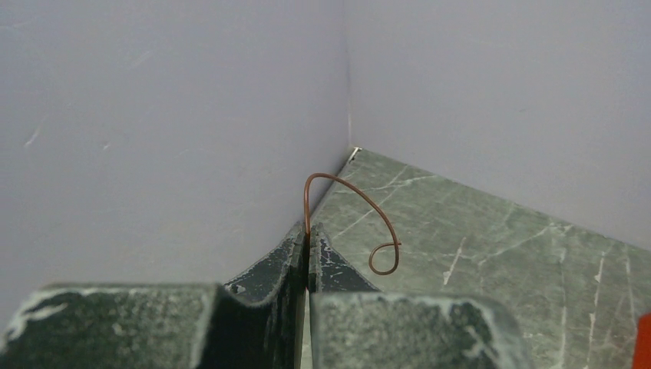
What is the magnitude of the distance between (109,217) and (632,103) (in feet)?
2.103

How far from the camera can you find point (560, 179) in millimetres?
575

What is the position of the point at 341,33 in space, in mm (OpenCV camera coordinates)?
(29, -268, 578)

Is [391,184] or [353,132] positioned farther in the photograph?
[353,132]

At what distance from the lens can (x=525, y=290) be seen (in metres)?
0.567

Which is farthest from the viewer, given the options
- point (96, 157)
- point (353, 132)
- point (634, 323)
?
point (353, 132)

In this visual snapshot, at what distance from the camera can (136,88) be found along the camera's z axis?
0.949ft

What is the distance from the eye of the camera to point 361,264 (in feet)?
2.056

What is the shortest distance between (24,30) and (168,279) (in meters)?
0.290

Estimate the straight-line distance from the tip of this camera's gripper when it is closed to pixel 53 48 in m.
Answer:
0.229

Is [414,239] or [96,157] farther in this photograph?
[414,239]

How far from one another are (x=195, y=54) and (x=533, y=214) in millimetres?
651

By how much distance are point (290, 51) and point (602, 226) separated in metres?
0.628

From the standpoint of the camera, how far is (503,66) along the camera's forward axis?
491mm

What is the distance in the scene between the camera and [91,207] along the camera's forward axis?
29.1 centimetres

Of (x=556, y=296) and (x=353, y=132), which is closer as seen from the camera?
(x=556, y=296)

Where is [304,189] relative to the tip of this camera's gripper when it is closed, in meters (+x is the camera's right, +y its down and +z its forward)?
(-0.034, -0.012, 0.510)

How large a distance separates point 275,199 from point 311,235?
1.504ft

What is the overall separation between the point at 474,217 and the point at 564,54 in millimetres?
323

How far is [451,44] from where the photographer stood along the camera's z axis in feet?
1.664

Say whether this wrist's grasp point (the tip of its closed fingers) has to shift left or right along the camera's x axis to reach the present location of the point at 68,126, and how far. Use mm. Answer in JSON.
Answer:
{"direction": "left", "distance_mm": 192}

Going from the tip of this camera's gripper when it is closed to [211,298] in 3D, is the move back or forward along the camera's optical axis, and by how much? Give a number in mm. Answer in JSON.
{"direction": "back", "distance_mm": 116}

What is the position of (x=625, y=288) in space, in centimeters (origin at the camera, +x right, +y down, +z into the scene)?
(50.5, 17.1, 55.1)

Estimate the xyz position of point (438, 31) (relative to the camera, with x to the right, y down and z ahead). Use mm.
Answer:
(175, -236, 504)

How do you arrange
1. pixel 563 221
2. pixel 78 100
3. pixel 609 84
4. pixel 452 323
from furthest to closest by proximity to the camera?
pixel 563 221 → pixel 609 84 → pixel 78 100 → pixel 452 323

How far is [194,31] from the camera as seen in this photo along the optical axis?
32.1cm

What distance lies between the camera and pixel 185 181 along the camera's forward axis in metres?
0.377
